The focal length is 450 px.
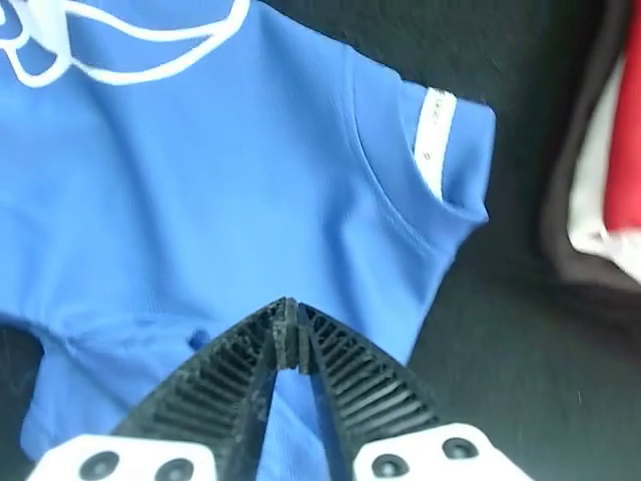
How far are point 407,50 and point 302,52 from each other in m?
0.050

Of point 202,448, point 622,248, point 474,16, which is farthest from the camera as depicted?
point 474,16

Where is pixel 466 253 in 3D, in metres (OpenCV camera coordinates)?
(0.069, 0.009, 0.208)

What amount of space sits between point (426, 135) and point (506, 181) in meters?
0.047

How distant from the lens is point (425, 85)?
0.672 feet

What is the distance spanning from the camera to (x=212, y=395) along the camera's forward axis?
9.2 cm

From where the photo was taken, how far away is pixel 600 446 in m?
0.215

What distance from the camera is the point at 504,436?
211 mm

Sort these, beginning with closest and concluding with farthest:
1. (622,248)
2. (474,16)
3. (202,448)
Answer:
(202,448)
(622,248)
(474,16)

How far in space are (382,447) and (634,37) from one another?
18.9 cm

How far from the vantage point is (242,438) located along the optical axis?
0.085m

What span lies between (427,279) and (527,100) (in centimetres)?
9.6

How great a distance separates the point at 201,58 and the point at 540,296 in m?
0.183

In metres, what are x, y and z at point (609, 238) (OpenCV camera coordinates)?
(0.108, 0.002, 0.168)

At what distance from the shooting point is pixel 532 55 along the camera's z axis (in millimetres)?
208

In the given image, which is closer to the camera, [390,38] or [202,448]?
[202,448]

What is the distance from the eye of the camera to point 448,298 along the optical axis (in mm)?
208

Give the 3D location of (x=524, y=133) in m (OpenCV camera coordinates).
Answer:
(0.095, -0.046, 0.209)

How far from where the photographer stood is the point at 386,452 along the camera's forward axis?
0.076m

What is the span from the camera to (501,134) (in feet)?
0.681

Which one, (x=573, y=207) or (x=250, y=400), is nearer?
(x=250, y=400)

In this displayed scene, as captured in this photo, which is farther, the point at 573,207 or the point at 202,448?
the point at 573,207

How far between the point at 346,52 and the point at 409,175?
5.7 cm
